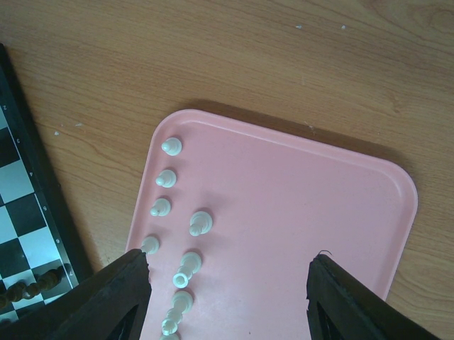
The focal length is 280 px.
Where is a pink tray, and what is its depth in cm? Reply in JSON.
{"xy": [287, 197], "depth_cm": 23.7}
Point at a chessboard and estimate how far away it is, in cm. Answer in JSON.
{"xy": [40, 242], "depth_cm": 25.1}
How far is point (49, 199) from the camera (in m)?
0.25
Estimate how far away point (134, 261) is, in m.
0.08
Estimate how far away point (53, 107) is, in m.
0.26
